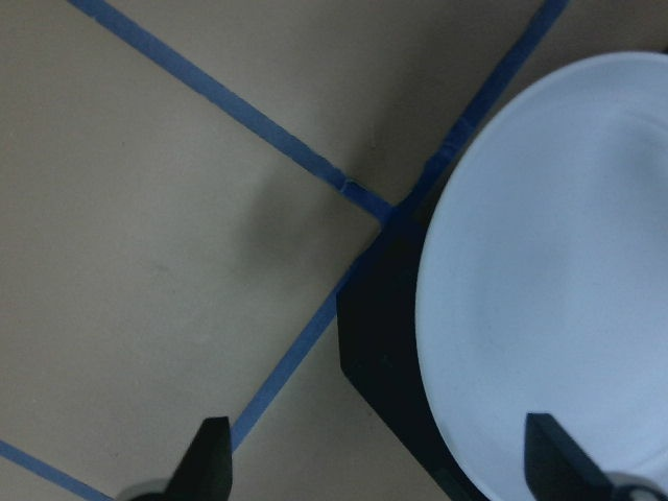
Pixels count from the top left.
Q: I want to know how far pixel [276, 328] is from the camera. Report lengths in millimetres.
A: Roughly 256 millimetres.
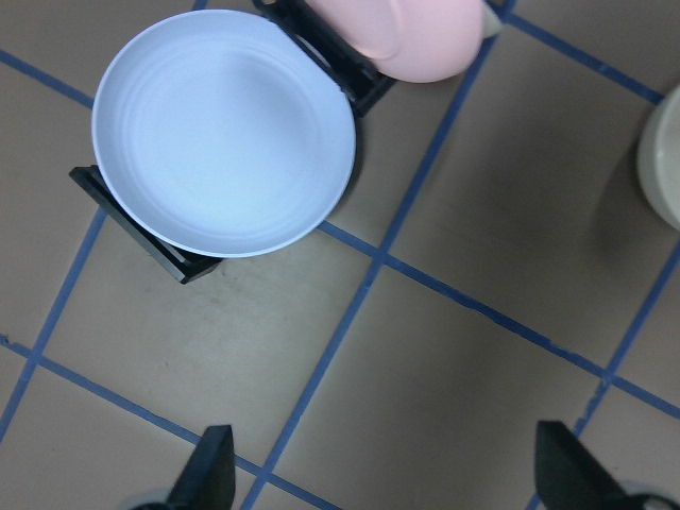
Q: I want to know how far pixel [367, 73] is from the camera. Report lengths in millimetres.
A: Roughly 375 millimetres.
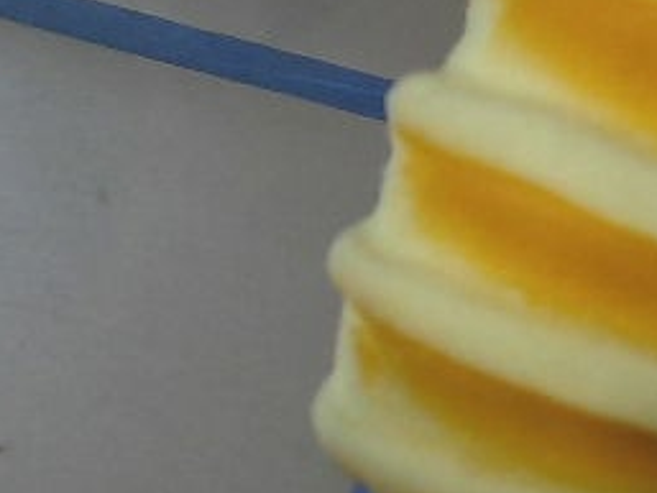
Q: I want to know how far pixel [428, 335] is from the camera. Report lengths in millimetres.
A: Roughly 128 millimetres.
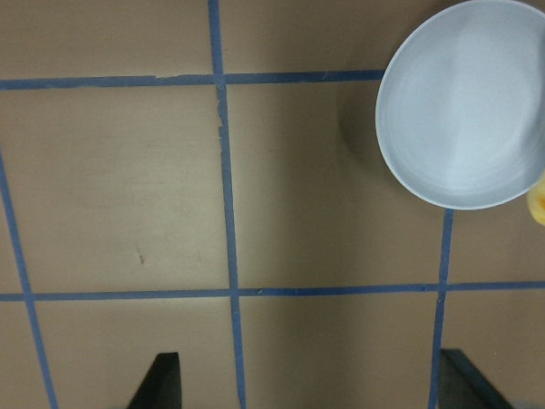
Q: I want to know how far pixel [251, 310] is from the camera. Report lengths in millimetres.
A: Roughly 494 millimetres.
